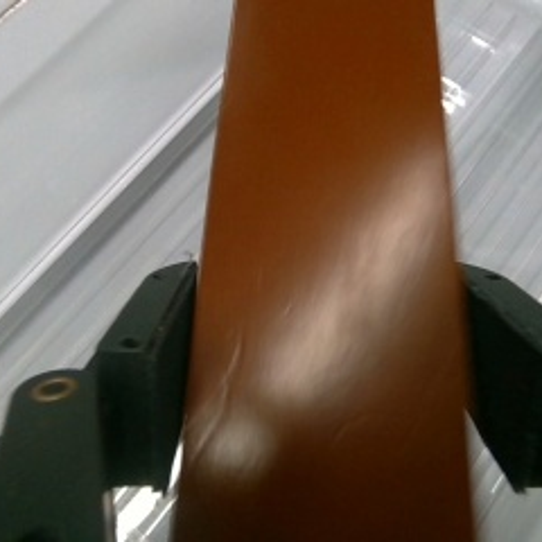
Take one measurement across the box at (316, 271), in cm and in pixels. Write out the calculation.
Actual size ≈ 4.4 cm
Edges: (202, 271), (459, 271)
Apparent size = 459 - 202 = 257 px
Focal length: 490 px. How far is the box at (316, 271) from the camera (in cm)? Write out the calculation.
Depth = focal length * actual size / apparent size = 490 * 4.4 / 257 = 8.4 cm
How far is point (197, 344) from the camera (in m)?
0.081
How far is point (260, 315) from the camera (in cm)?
8.2
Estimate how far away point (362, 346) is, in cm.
8.0
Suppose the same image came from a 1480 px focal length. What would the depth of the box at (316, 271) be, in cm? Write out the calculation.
Depth = focal length * actual size / apparent size = 1480 * 4.4 / 257 = 25.3 cm
